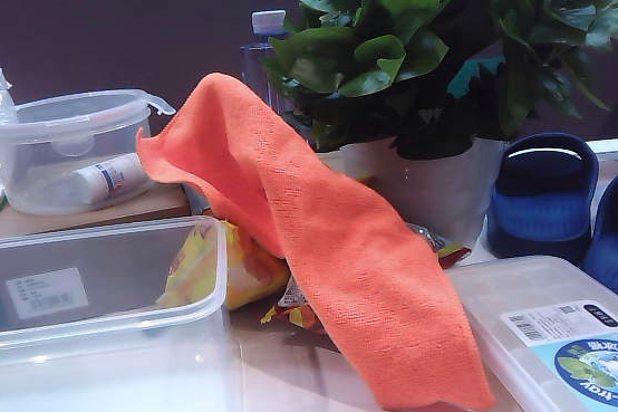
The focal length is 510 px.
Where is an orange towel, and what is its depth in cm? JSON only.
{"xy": [374, 284], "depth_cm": 32.4}
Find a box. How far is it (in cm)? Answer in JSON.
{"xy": [122, 376], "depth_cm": 28.9}
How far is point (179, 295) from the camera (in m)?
0.419
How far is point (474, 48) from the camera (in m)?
0.344
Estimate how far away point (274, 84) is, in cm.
39.9
